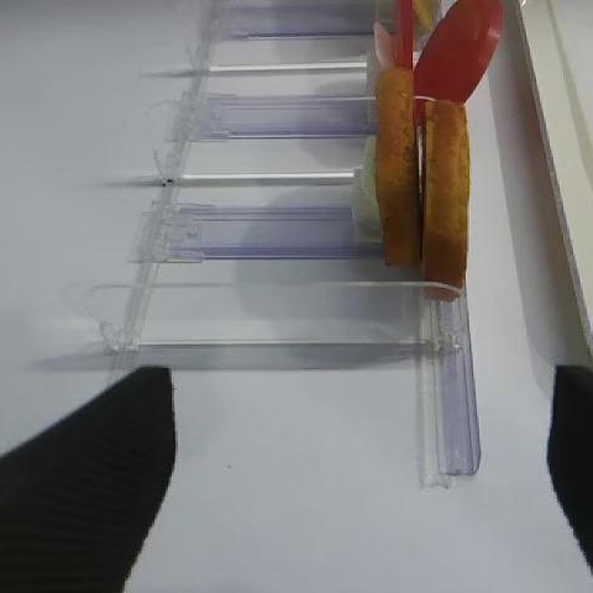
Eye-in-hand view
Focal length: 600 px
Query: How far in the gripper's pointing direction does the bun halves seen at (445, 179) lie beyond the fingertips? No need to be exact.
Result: 6 in
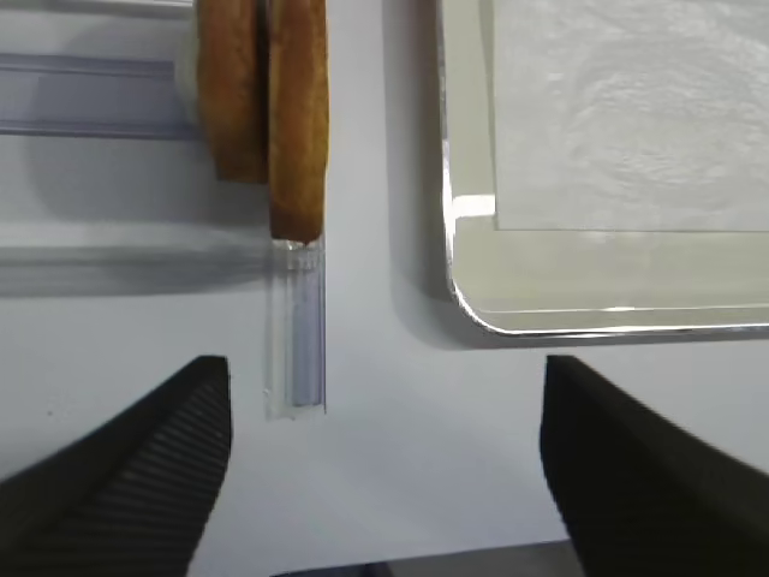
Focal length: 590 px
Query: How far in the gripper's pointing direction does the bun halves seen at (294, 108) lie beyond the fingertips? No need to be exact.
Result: 3 in
